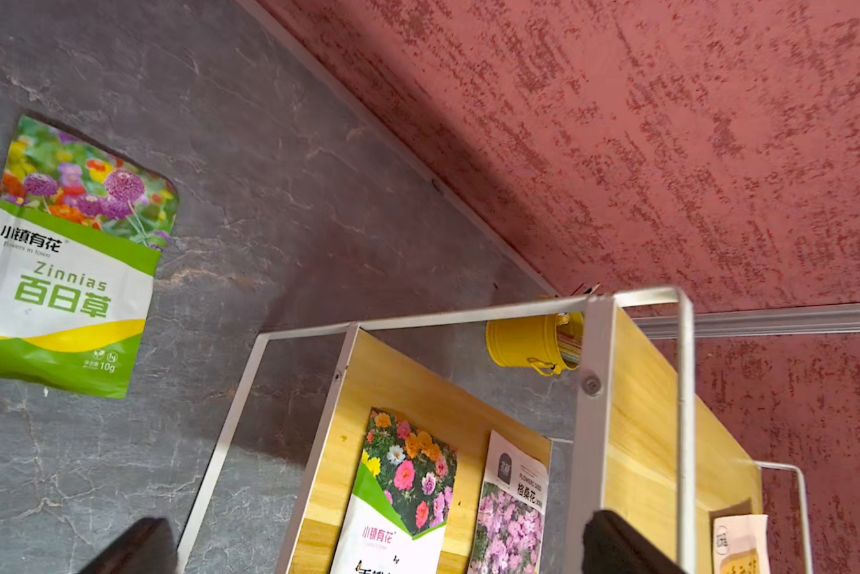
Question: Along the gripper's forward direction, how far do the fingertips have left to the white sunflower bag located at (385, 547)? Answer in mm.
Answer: 127mm along the approach axis.

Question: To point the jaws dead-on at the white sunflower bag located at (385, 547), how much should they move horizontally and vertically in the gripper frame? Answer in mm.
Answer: Shift 7mm to the right and 192mm down.

